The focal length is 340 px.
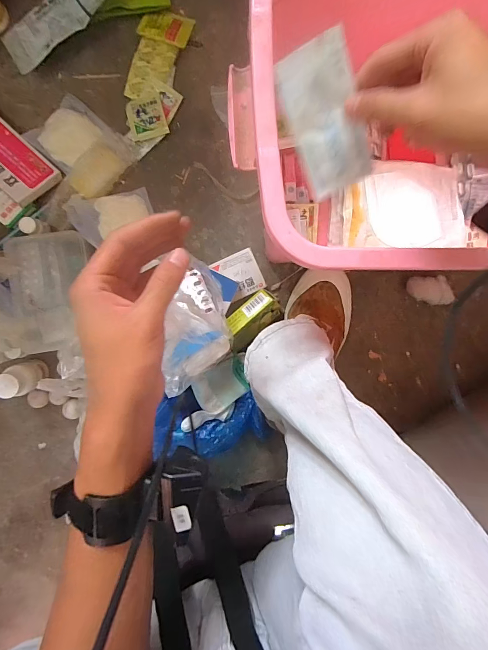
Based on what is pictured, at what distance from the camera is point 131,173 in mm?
519

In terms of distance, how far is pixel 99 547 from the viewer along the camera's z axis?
24.5 centimetres

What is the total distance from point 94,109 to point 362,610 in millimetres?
658

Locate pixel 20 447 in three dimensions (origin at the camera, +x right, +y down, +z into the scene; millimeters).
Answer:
(-376, 205, 562)

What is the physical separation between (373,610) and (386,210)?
1.558ft

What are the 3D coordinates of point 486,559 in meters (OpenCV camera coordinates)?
(0.129, 0.124, 0.191)

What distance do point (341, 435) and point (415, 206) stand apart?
40.5cm

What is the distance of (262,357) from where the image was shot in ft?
1.41

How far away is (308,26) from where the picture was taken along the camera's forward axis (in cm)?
41.4

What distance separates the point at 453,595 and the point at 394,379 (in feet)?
1.52

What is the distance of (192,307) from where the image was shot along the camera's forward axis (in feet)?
1.32

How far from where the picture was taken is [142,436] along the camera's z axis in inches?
9.68

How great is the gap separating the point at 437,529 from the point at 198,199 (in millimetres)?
505

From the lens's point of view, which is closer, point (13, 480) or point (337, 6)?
point (337, 6)

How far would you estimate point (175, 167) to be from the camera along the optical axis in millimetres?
531

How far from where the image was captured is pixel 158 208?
53.2 cm

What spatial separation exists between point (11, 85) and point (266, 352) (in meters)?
0.57

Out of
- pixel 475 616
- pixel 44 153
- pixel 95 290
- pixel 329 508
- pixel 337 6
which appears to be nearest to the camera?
pixel 475 616

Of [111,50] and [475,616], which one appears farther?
[111,50]

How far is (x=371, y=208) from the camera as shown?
0.50 meters

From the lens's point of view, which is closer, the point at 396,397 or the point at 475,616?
the point at 475,616

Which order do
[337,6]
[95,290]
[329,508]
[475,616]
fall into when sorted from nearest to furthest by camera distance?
[475,616] → [95,290] → [329,508] → [337,6]

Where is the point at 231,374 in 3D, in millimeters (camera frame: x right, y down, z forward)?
(-20, 77, 538)
